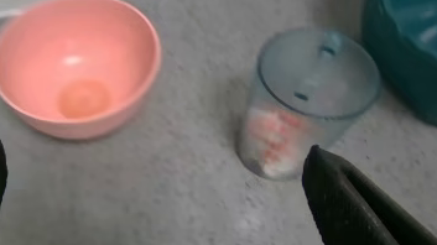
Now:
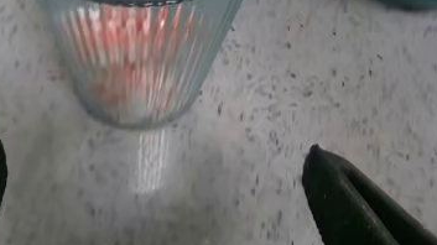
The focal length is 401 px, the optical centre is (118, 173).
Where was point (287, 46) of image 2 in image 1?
[364, 141]
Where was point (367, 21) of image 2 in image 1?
[414, 131]
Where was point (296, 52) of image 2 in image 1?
[369, 145]
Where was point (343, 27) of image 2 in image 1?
[399, 134]
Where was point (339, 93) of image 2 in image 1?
[398, 172]
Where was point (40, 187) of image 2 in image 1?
[216, 206]
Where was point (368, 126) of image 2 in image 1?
[416, 192]
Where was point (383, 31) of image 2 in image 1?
[424, 138]
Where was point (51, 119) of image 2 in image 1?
[222, 168]
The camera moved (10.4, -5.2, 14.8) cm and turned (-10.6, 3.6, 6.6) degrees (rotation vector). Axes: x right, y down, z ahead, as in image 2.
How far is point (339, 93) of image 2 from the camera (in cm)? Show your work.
In image 1: (398, 172)
Lens distortion: small
Corrected for the turn = (398, 172) rotated by (10.6, -3.6, -6.6) degrees = (362, 68)
Disparity in y = 68 - 93 = -25 px
Pixels from centre = 68 - 173 = -105 px
Depth = (focal length * move down - pixels from centre * move ahead) / disparity = (401 * (-5.2) - (-105) * 14.8) / (-25) = (-2085.2 - (-1554)) / (-25) = -531.2 / (-25) = 21.2 cm
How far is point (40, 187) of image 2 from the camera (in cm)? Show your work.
In image 1: (216, 206)
Lens distortion: small
Corrected for the turn = (216, 206) rotated by (10.6, -3.6, -6.6) degrees = (189, 122)
Disparity in x = 189 - 40 = 149 px
Pixels from centre = 189 - 118 = 71 px
Depth = (focal length * move right - pixels from centre * move ahead) / disparity = (401 * 10.4 - 71 * 14.8) / 149 = (4170.4 - 1050.8) / 149 = 3119.6 / 149 = 20.9 cm
